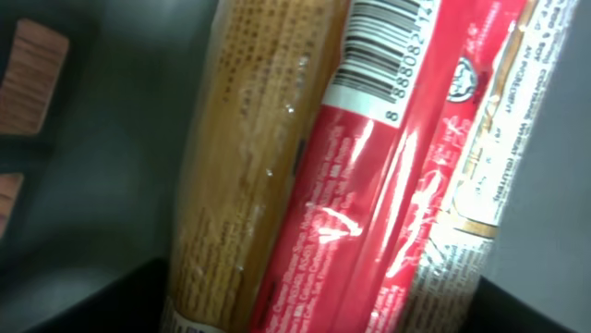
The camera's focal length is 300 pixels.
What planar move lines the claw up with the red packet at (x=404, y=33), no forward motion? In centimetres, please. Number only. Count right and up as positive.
(+2.1, +7.0)

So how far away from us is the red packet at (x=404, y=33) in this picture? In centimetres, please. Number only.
5.5

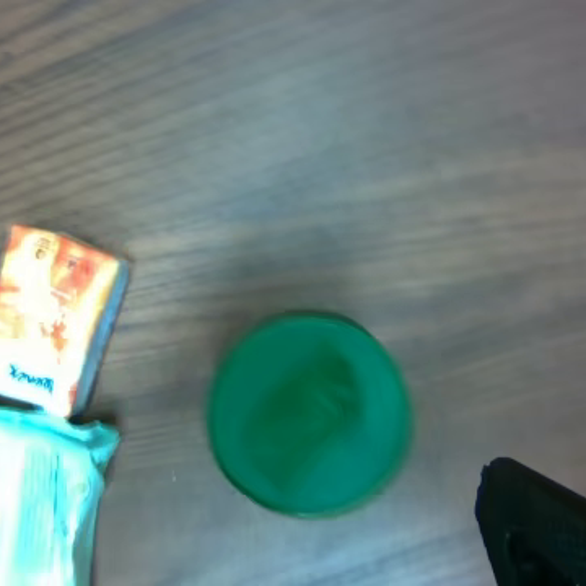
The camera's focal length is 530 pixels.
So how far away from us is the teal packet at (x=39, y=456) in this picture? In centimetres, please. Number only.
23.4

